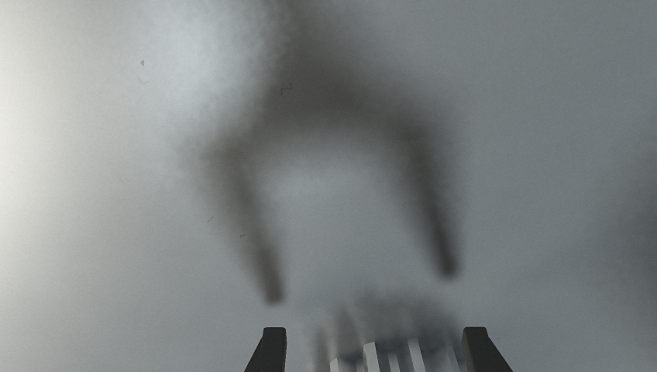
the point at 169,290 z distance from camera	149 mm
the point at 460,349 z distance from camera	175 mm
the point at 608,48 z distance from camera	118 mm
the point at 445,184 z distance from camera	136 mm
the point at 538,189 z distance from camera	139 mm
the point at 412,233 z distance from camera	144 mm
